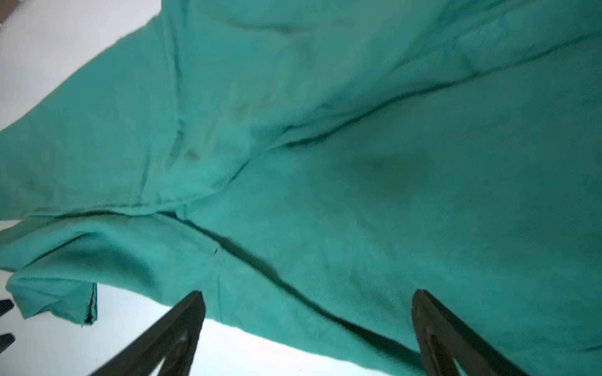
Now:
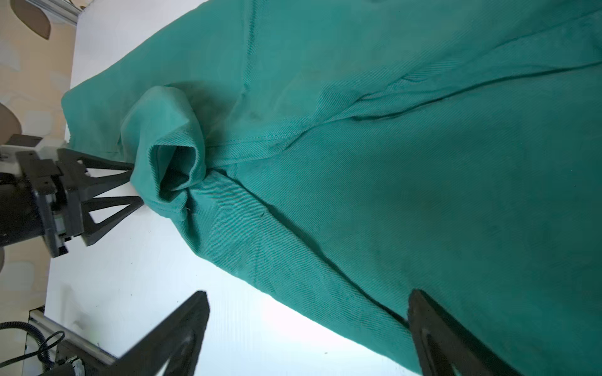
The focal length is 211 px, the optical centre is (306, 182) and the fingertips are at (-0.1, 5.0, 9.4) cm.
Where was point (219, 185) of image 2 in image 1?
[168, 229]
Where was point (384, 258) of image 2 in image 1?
[334, 273]
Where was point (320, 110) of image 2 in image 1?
[252, 146]
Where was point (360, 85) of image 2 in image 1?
[282, 119]
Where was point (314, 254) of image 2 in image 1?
[271, 282]
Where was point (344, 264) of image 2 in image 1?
[300, 285]
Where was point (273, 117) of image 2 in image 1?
[208, 157]
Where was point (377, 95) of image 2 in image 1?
[303, 123]
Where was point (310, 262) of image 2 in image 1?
[268, 289]
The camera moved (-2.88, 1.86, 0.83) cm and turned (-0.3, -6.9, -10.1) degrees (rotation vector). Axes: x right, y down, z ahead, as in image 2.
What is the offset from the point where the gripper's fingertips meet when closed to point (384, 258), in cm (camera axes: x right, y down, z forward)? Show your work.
In image 1: (334, 273)
Lens distortion: small
With the camera's turn undone = (334, 273) rotated by (0.3, 6.9, 10.1) degrees = (343, 279)
Disparity in x = 343 − 384 = -41 px
Pixels from centre = 343 − 306 = 37 px
Depth = (focal length × move right − pixels from centre × move ahead) ÷ disparity = (211 × (-2.88) − 37 × 0.83) ÷ (-41) = (-607.68 − 30.71) ÷ (-41) = -638.39 ÷ (-41) = 15.6 cm
Right of the camera ≈ 5.8 cm
Down from the camera ≈ 5.3 cm
From the fingertips = (right, down, depth) − fingertips = (5.8, 5.3, 15.6) − (-0.1, 5.0, 9.4) = (5.9, 0.3, 6.2) cm
Would closing now pinch that exact spot? no
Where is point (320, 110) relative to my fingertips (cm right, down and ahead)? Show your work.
In image 1: (252, 146)
Lens distortion: small
With the camera's turn undone = (252, 146) rotated by (0.3, 6.9, 10.1) degrees = (285, 139)
Disparity in x = 285 − 320 = -35 px
Pixels from centre = 285 − 306 = -21 px
Depth = (focal length × move right − pixels from centre × move ahead) ÷ disparity = (211 × (-2.88) − (-21) × 0.83) ÷ (-35) = (-607.68 − (-17.43)) ÷ (-35) = -590.25 ÷ (-35) = 16.9 cm
Right of the camera ≈ 1.2 cm
Down from the camera ≈ -5.4 cm
From the fingertips = (right, down, depth) − fingertips = (1.2, -5.4, 16.9) − (-0.1, 5.0, 9.4) = (1.3, -10.4, 7.5) cm
Would closing now pinch that exact spot? no
